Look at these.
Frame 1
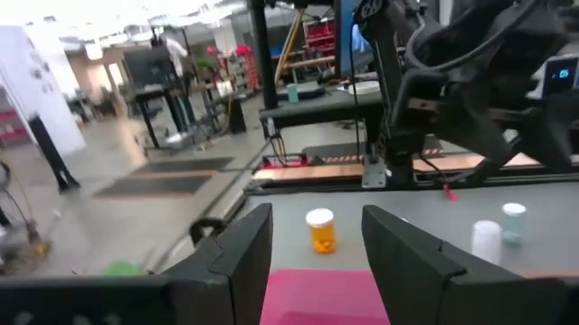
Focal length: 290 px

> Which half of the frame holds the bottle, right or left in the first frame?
right
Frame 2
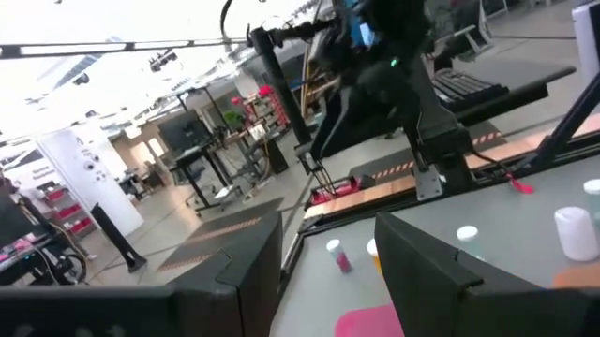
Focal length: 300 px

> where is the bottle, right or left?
right
